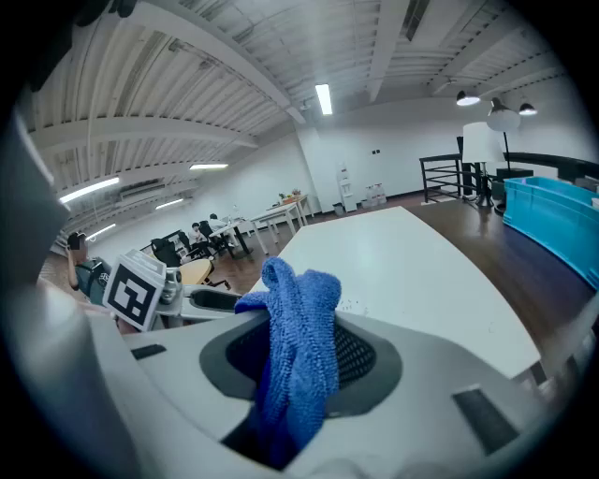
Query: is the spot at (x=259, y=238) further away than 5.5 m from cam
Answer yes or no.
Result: No.
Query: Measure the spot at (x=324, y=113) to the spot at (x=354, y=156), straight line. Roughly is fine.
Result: That's roughly 1.4 m.
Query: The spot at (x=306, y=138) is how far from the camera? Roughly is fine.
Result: About 3.4 m from the camera.
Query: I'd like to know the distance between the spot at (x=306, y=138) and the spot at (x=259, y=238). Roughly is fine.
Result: Around 2.9 m.
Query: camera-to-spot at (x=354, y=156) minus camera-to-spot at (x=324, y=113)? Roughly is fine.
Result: 0.9 m, approximately.
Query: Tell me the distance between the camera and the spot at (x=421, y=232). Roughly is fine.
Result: Maybe 0.4 m.
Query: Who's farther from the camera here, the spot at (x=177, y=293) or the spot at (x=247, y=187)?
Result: The spot at (x=247, y=187) is further.
